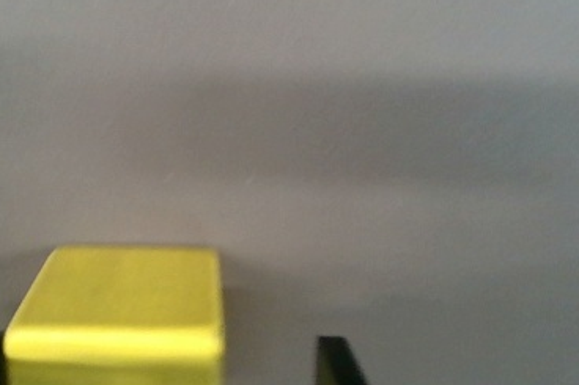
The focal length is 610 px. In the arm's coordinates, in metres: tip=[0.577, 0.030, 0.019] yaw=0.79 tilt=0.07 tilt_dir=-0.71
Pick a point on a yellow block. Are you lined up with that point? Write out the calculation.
Yellow block: at (117, 373)
Where the gripper would land: (165, 358)
Error right in the image ≈ -0.008 m
Error up in the image ≈ 0.013 m, ignoring height (the point only appears below the landing spot because of the viewpoint)
Image right, in the arm's axes = (cos(yaw), sin(yaw)) = (cos(0.79), sin(0.79)) = (0.704, 0.710)
Image up, in the arm's axes = (-sin(yaw), cos(yaw)) = (-0.710, 0.704)
Move = error right × image right + error up × image up = -0.008 × (0.704, 0.710) + 0.013 × (-0.710, 0.704) = (-0.015, 0.003) m
New position = tip + move = (0.577, 0.030) + (-0.015, 0.003) = (0.562, 0.033) m
Length of the move = √((-0.015)² + 0.003²) = 0.015 m
Lined up (within 0.02 m)? 0.015 < 0.02, so yes
